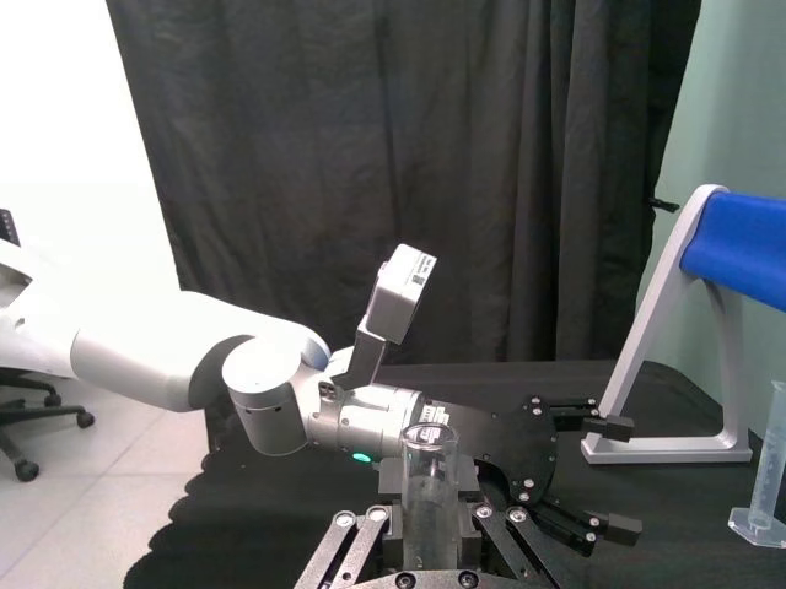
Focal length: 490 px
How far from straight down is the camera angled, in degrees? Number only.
73
